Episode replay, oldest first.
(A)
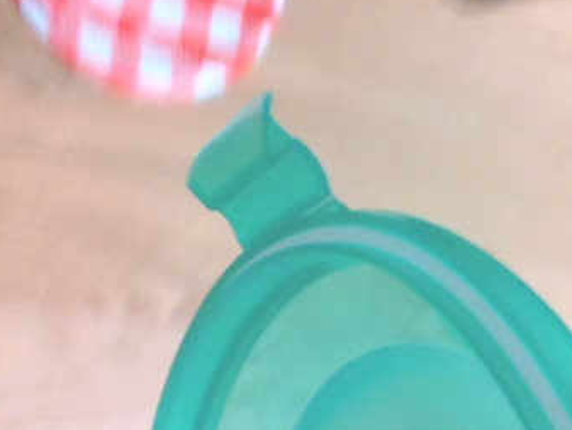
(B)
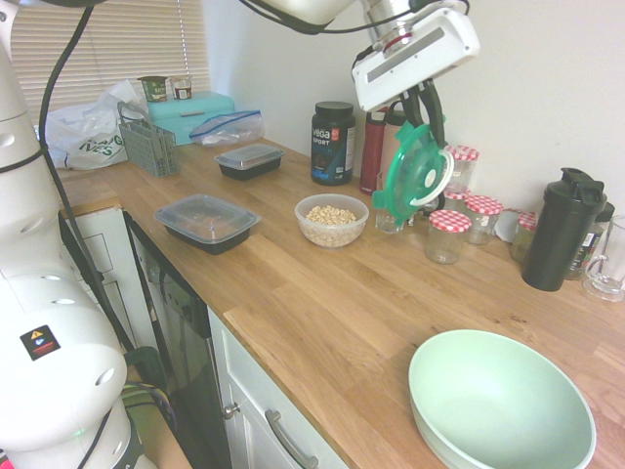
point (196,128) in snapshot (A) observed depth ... 16.0 inches
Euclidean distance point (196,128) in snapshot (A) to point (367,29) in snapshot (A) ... 3.6 inches
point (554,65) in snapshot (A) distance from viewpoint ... 19.5 inches
